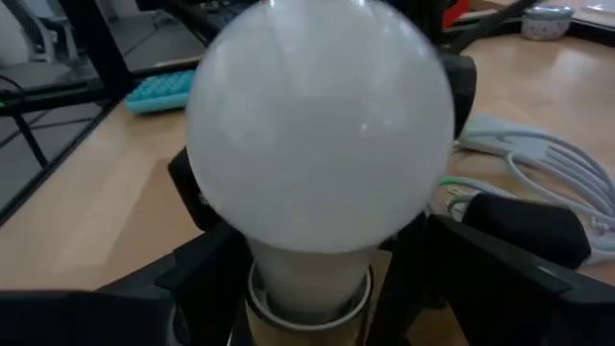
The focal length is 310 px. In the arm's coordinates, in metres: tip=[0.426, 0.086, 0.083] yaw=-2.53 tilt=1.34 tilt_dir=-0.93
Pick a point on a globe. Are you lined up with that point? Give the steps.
Globe: at (317, 125)
Going straight down, the gripper lands: below the image
Gap right in the image ≈ -0.002 m
Gap up in the image ≈ -0.029 m, ignoring height (the point only appears above the landing spot because of the viewpoint)
Image right, in the arm's axes = (cos(yaw), sin(yaw)) = (cos(-2.53), sin(-2.53)) = (-0.819, -0.574)
Image up, in the arm's axes = (-sin(yaw), cos(yaw)) = (0.574, -0.819)
Move = gap right · image right + gap up · image up = -0.002 · (-0.819, -0.574) + (-0.029) · (0.574, -0.819) = (-0.015, 0.025) m
Target = tip + move = (0.426, 0.086) + (-0.015, 0.025) = (0.411, 0.111) m
Length of the move = √((-0.015)² + 0.025²) = 0.029 m
Lined up (within 0.02 m)? 0.029 ≥ 0.02, so no
